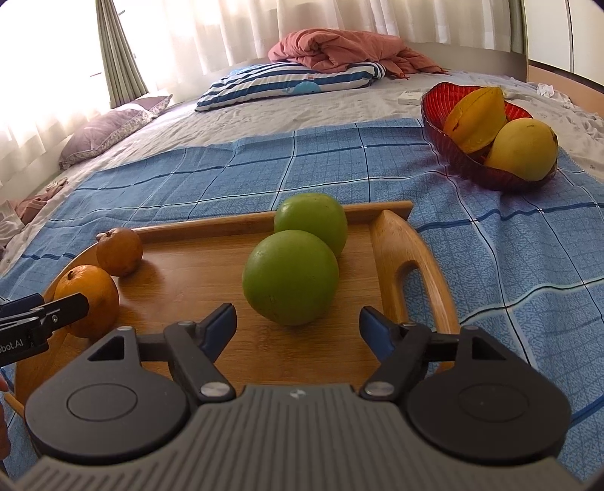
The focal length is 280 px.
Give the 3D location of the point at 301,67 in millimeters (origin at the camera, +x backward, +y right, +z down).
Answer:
(-880, 11, -624)

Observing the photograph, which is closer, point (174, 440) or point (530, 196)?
point (174, 440)

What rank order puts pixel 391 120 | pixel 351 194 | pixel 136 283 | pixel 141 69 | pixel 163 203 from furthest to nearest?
1. pixel 141 69
2. pixel 391 120
3. pixel 163 203
4. pixel 351 194
5. pixel 136 283

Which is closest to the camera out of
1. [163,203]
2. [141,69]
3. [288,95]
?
[163,203]

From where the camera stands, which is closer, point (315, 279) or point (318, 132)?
point (315, 279)

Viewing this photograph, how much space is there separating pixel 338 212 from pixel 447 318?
109mm

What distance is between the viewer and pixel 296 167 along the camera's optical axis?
389mm

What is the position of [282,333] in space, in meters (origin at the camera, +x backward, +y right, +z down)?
(-0.186, -0.011, 0.064)

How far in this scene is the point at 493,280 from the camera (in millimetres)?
179

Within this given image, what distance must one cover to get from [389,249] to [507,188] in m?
0.196

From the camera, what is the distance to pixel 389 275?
0.199 meters

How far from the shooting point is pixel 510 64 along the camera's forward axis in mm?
1025

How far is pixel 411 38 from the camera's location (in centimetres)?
108.7

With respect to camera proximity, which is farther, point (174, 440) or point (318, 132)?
point (318, 132)

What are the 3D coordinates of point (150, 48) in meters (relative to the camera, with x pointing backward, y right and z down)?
(-1.209, -0.877, -1.139)

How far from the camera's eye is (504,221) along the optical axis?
23.2cm

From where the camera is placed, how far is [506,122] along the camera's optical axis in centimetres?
27.4

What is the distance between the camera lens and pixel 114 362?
0.192ft

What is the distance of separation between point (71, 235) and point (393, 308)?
50.1 cm

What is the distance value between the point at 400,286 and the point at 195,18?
5.537 ft

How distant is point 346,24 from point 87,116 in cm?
146.5

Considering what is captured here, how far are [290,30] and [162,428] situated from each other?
1.589 meters

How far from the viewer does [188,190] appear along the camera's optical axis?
38.9 centimetres
